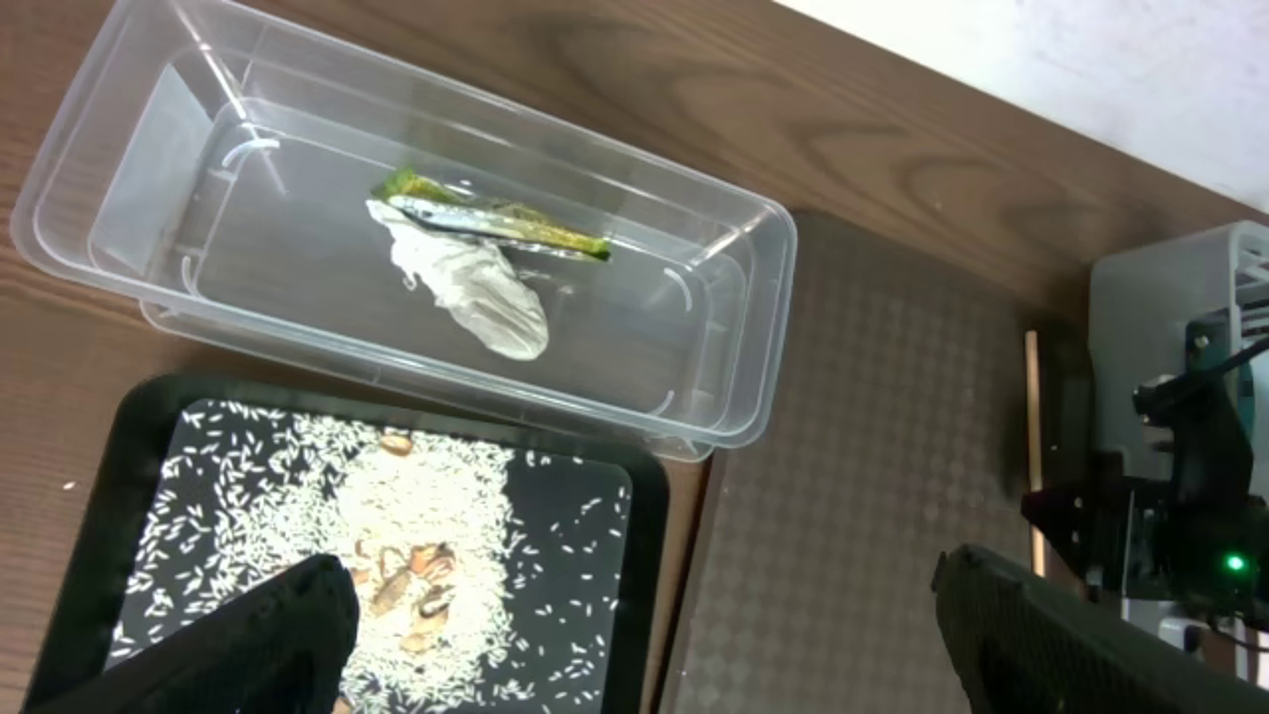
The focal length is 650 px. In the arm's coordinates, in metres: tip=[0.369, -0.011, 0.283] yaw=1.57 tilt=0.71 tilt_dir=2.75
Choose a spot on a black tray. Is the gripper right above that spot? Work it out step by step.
Black tray: pixel (90, 601)
Going straight down, the gripper lands at: (476, 509)
Gap right in the image ≈ -0.175 m
Gap up in the image ≈ -0.042 m
Image right, in the arm's axes = (cos(yaw), sin(yaw)) = (cos(1.57), sin(1.57)) = (0.001, 1.000)
Image up, in the arm's axes = (-sin(yaw), cos(yaw)) = (-1.000, 0.001)
Move = gap right · image right + gap up · image up = -0.175 · (0.001, 1.000) + (-0.042) · (-1.000, 0.001) = (0.042, -0.175) m
Target = tip + move = (0.369, -0.011) + (0.042, -0.175) = (0.411, -0.186) m
Distance to move = √(0.042² + (-0.175)²) = 0.180 m
Lined up (within 0.02 m)? 0.180 ≥ 0.02, so no
